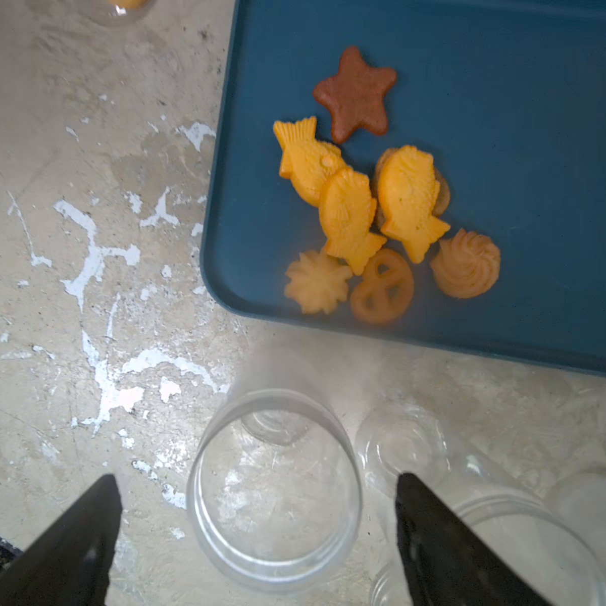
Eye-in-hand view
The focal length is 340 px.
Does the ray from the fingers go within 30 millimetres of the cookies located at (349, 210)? No.
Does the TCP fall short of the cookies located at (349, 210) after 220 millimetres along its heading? No.
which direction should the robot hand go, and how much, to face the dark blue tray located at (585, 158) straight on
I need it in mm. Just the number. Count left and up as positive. -212, +67
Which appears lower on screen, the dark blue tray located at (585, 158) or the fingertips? The fingertips.
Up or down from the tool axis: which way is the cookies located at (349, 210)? up
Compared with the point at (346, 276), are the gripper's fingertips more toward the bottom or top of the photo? Bottom.
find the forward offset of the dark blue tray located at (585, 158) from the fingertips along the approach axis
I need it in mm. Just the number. 174
